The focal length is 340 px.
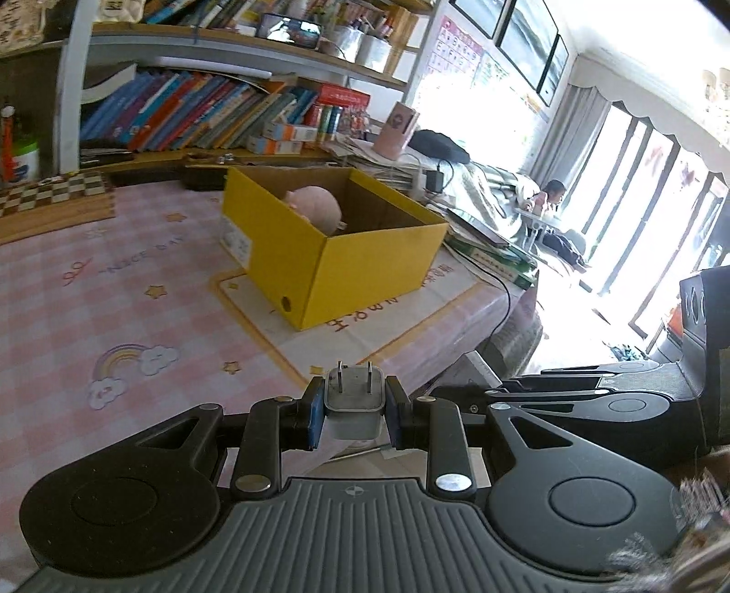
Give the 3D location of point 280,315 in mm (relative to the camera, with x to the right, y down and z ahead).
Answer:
(-80, 14, 373)

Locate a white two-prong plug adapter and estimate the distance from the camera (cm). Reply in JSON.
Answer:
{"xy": [352, 402], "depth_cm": 12.5}

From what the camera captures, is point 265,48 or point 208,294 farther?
point 265,48

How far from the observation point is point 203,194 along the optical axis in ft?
1.888

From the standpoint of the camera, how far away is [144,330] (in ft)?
0.958

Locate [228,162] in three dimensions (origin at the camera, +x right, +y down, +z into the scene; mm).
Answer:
(-241, -276, 596)

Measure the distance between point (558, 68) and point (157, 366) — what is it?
3554mm

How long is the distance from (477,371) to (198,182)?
0.592m

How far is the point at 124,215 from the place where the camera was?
443 mm

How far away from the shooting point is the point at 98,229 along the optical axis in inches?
15.52

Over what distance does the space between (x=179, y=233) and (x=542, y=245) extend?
2600 millimetres

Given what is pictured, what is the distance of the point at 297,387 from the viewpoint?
11.91 inches

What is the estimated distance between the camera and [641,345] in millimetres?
2692

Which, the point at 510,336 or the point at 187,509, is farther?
the point at 510,336

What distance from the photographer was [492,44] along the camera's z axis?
1407 mm

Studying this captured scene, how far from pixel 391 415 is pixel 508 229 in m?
2.277

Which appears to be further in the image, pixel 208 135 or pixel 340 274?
pixel 208 135

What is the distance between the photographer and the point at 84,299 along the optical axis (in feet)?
0.950
